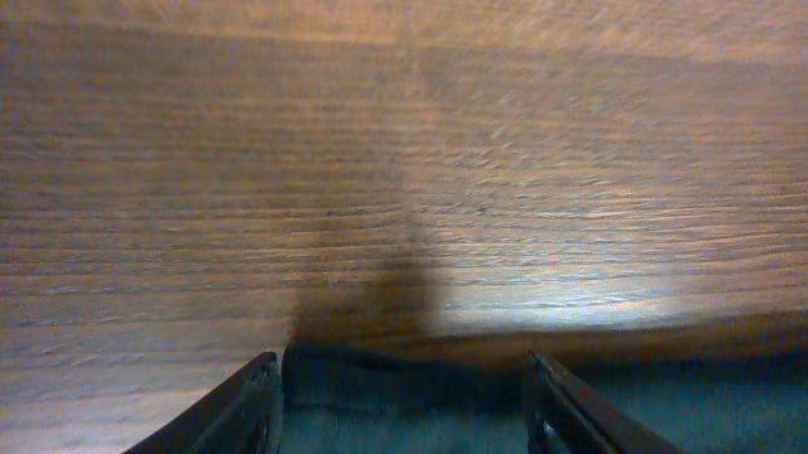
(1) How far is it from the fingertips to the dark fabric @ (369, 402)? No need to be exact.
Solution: roughly 0.02 m
